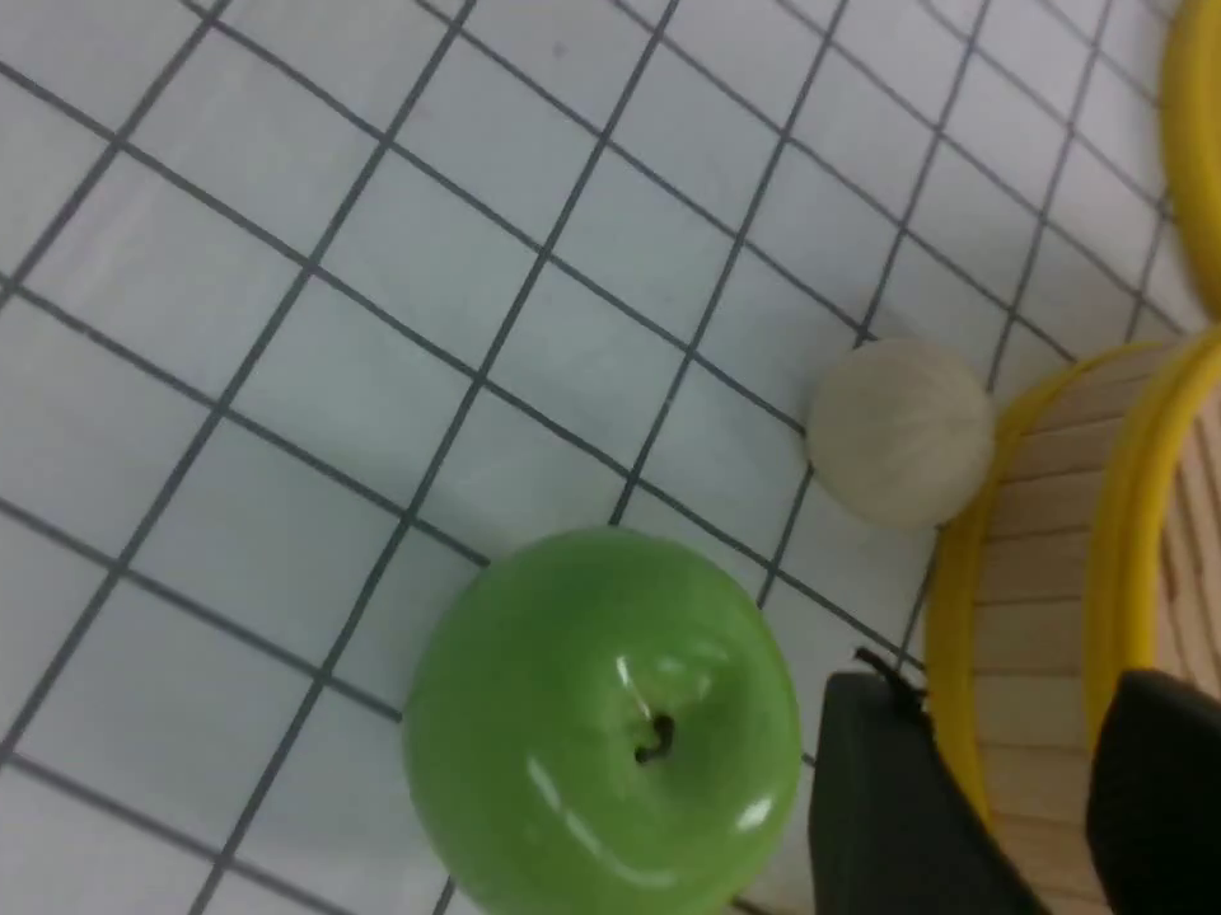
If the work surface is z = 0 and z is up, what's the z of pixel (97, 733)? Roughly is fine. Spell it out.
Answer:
zero centimetres
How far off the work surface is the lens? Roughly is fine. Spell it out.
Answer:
twenty-five centimetres
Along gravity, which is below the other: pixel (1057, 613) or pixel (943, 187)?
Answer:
pixel (943, 187)
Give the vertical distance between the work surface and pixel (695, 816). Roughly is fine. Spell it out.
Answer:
seven centimetres
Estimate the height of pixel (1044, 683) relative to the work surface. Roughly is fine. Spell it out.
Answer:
four centimetres
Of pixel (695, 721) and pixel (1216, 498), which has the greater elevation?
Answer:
pixel (695, 721)
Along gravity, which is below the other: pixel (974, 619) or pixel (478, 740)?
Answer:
pixel (974, 619)
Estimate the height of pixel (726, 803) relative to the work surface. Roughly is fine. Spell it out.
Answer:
seven centimetres
